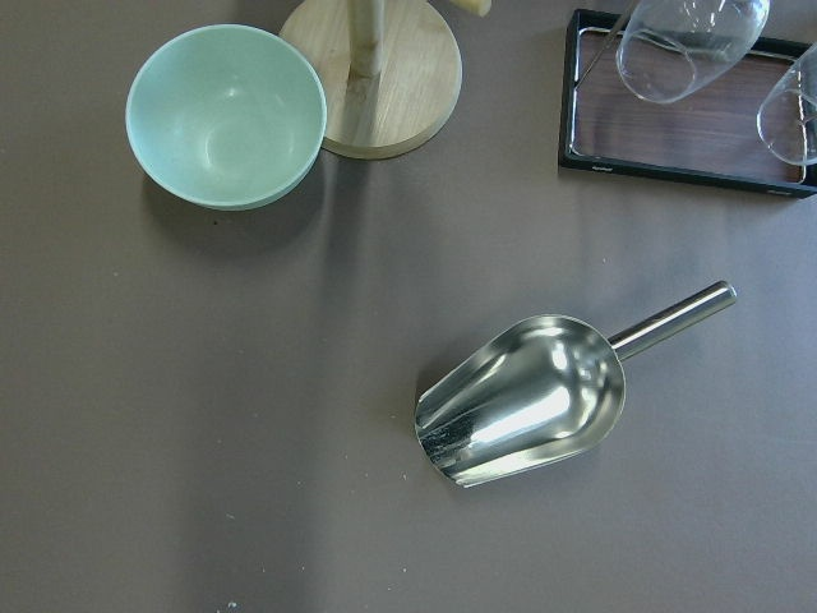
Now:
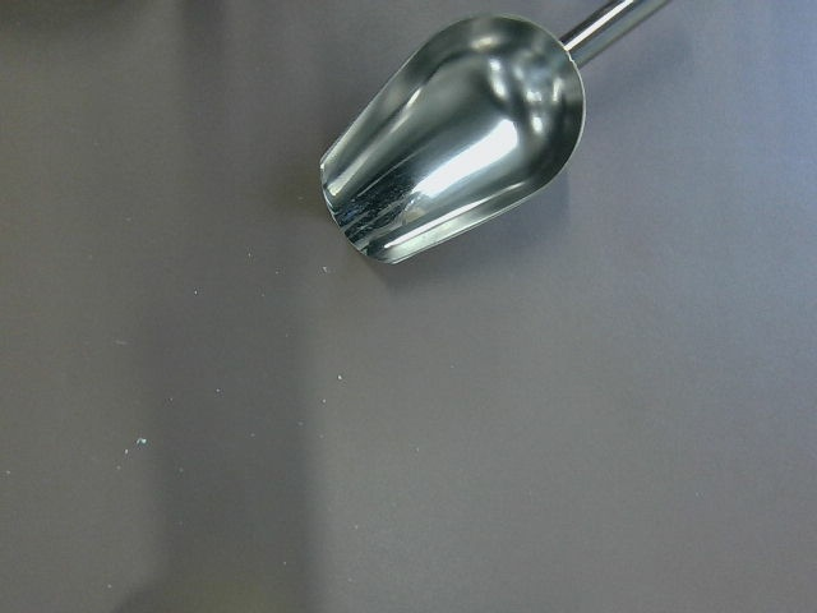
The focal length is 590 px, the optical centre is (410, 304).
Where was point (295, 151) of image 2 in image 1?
[395, 379]
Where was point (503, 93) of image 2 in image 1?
[564, 368]
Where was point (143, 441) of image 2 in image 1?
[234, 605]
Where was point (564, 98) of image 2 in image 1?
[608, 380]
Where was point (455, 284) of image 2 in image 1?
[506, 503]
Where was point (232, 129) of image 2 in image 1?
[350, 356]
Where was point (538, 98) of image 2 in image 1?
[587, 376]
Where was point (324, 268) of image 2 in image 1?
[405, 477]
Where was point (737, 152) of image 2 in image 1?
[730, 428]
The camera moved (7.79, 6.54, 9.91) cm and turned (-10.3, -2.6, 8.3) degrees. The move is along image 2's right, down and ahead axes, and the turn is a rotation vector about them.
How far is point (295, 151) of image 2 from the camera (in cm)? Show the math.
Match in image 1: (395, 379)
Lens distortion: small
Corrected for the turn = (395, 379) rotated by (10.3, 2.6, -8.3) degrees = (425, 272)
Shift in x = 425 − 295 = 130 px
Pixels from centre = 425 − 410 = 15 px
Depth = (focal length × move right − pixels from centre × move ahead) / shift = (590 × 7.79 − 15 × 9.91) / 130 = (4596.1 − 148.65) / 130 = 4447.45 / 130 = 34.2 cm
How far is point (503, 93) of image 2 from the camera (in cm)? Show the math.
Match in image 1: (564, 368)
Lens distortion: small
Corrected for the turn = (564, 368) rotated by (10.3, 2.6, -8.3) degrees = (593, 237)
Shift in y = 237 − 93 = 144 px
Pixels from centre = 237 − 304 = -67 px
Depth = (focal length × move down − pixels from centre × move ahead) / shift = (590 × 6.54 − (-67) × 9.91) / 144 = (3858.6 − (-663.97)) / 144 = 4522.57 / 144 = 31.4 cm
